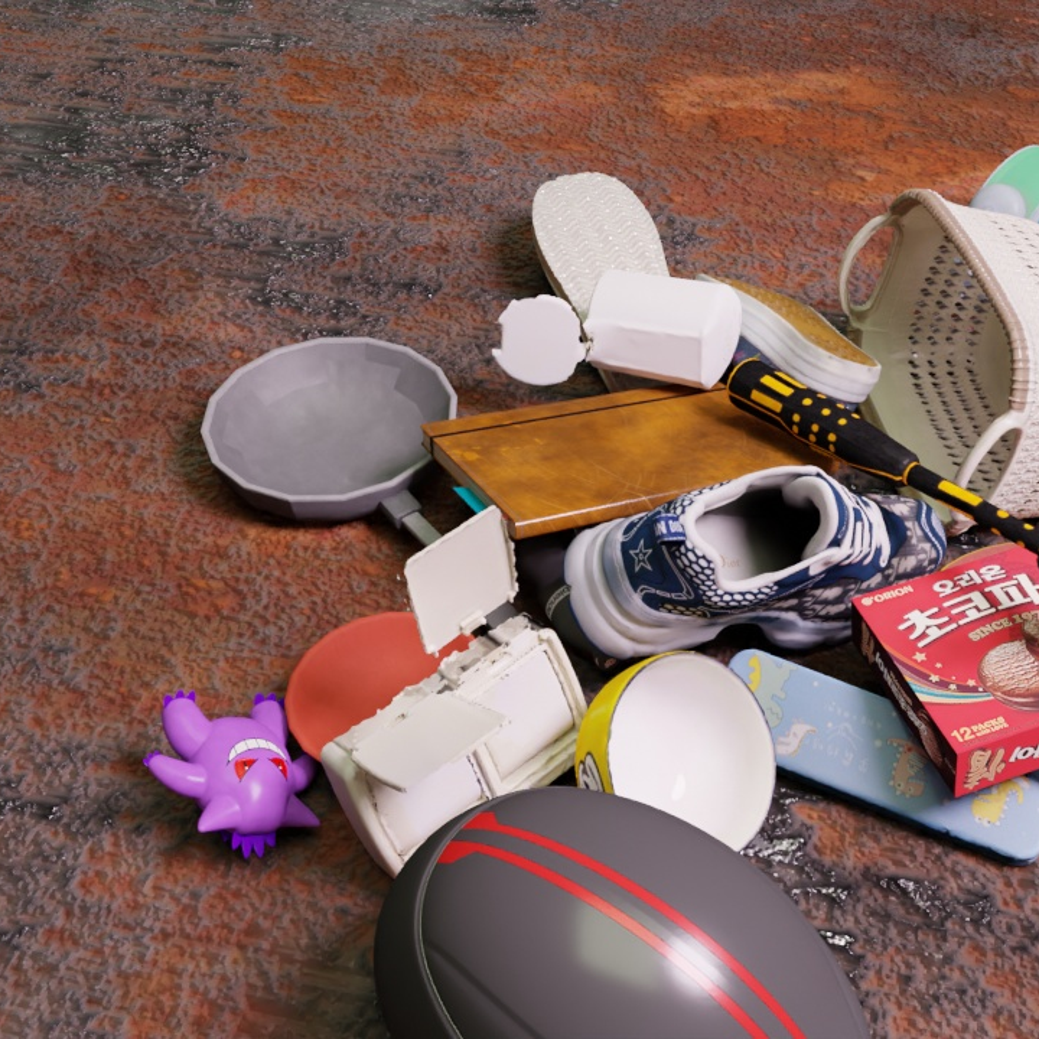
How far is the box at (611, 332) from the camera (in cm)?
96.0
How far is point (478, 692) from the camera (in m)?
0.646
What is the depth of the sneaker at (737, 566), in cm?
79.3
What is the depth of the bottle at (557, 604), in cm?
85.3
